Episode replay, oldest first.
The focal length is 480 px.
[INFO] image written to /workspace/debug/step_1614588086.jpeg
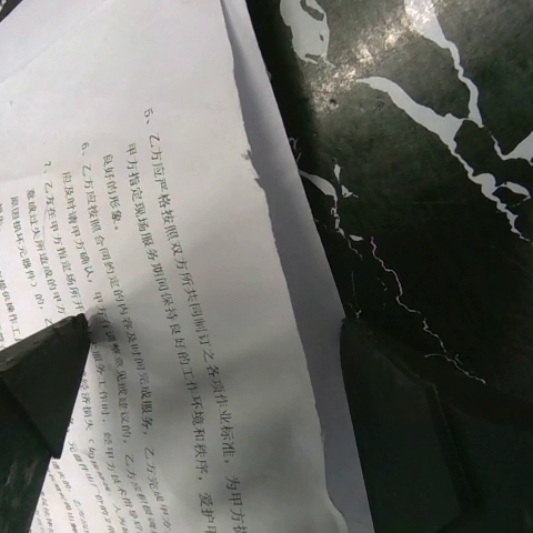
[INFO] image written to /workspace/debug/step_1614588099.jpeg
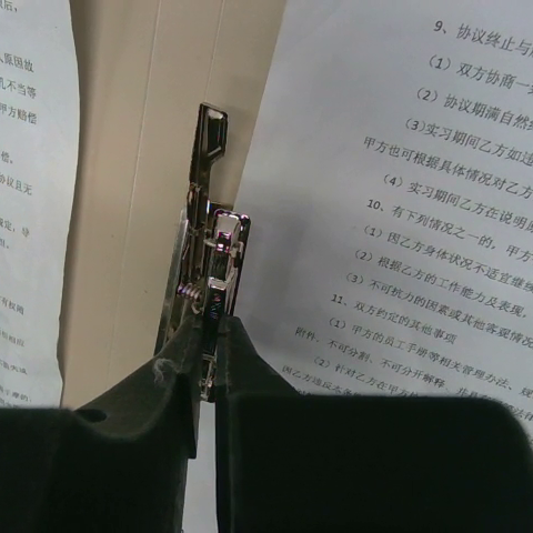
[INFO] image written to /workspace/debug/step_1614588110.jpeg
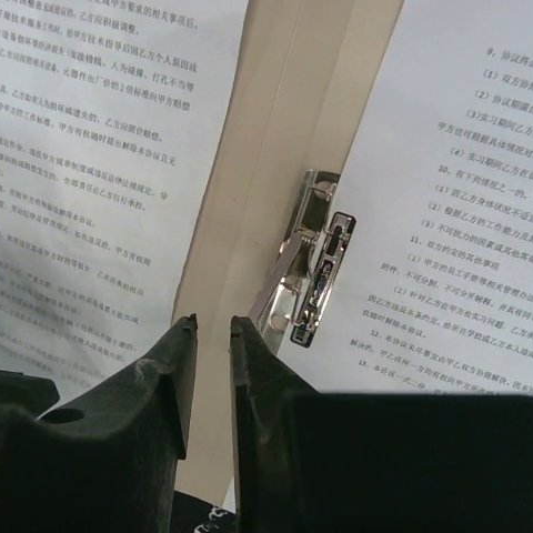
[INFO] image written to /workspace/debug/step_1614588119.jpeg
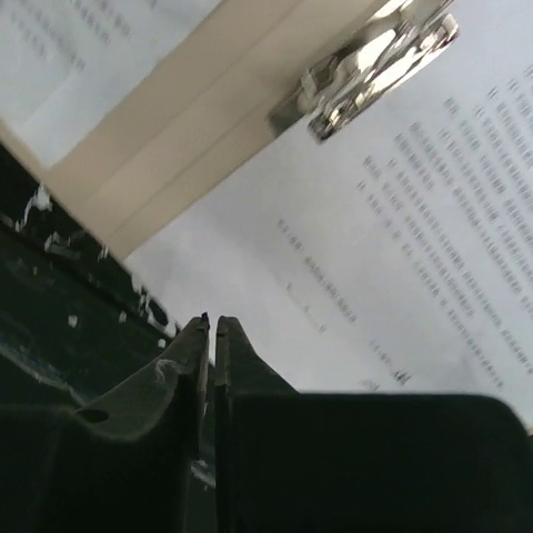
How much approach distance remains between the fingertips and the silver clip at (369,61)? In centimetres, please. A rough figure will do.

Around 12 centimetres

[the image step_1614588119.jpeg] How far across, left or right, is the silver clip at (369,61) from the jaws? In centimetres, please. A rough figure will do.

Right by 7 centimetres

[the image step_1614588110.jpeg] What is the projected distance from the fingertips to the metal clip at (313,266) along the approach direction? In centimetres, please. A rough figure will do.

Around 7 centimetres

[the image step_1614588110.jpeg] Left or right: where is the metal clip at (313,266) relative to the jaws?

Right

